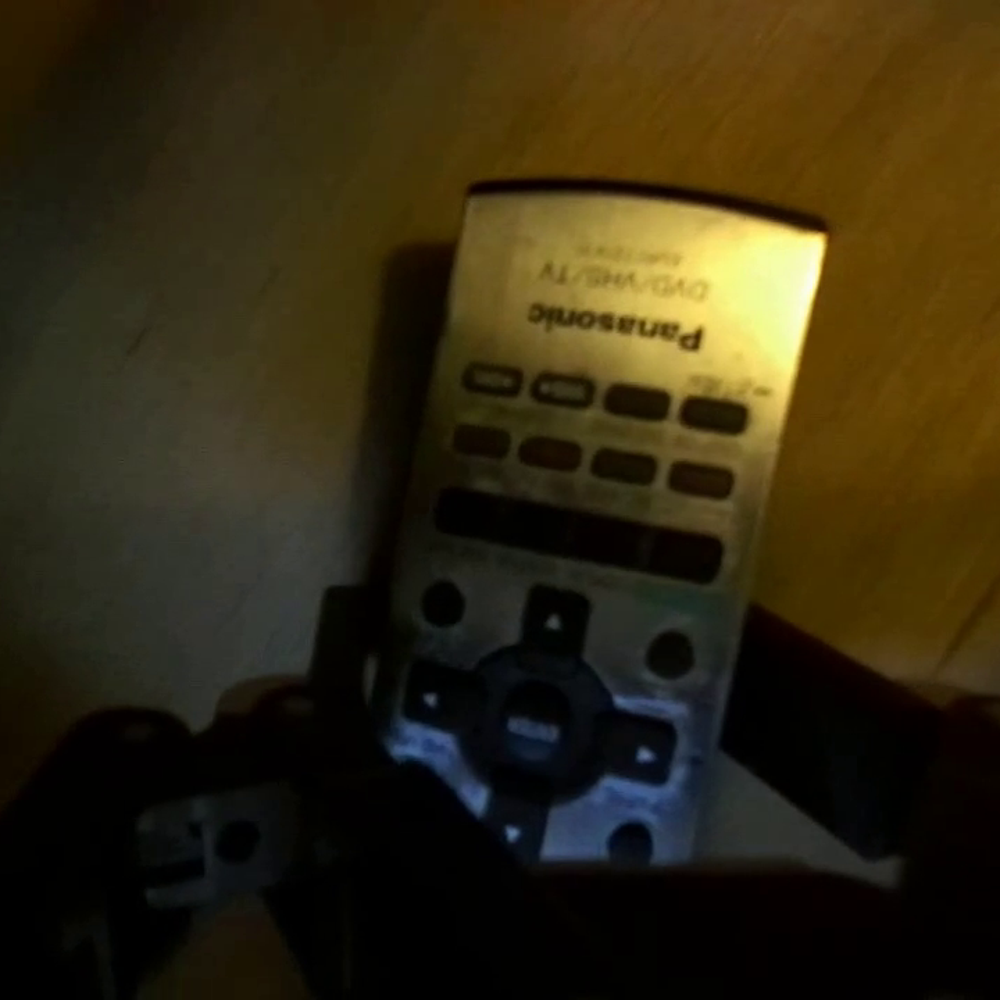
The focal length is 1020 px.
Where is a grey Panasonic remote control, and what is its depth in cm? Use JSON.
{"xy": [632, 289], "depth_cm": 13.7}
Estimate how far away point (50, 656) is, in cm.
18.8
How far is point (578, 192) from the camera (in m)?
0.139
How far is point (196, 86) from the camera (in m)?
0.185
